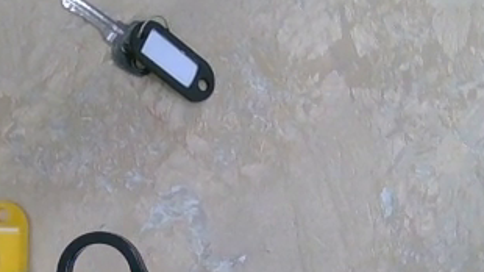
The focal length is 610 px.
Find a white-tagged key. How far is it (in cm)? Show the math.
Pixel: (163, 60)
Edge pixels: (82, 18), (212, 78)
Size in the image = √((212 - 82)² + (78 - 18)²) = 143 px
Physical size ≈ 6.8 cm
Depth = focal length × physical size / size in the image = 610 × 6.8 / 143 = 29.0 cm
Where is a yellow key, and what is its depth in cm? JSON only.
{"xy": [2, 255], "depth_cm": 25.3}
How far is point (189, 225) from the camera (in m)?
0.29
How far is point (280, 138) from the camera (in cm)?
31.0
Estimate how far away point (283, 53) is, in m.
0.32
